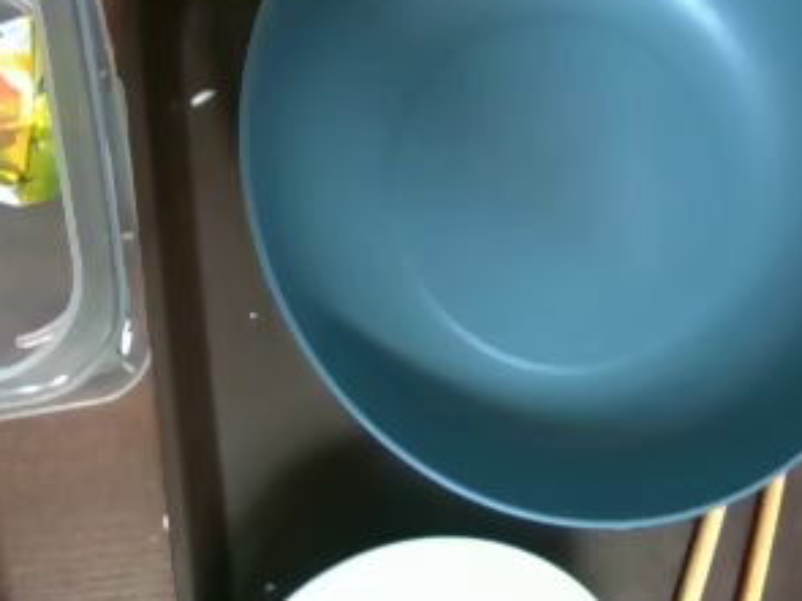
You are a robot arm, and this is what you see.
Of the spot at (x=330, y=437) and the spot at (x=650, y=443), the spot at (x=330, y=437) is lower.
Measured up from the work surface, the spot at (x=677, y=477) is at 3.9 cm.
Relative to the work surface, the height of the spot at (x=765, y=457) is 4.8 cm.
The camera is 27.3 cm above the work surface.
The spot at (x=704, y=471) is 4.1 cm above the work surface.
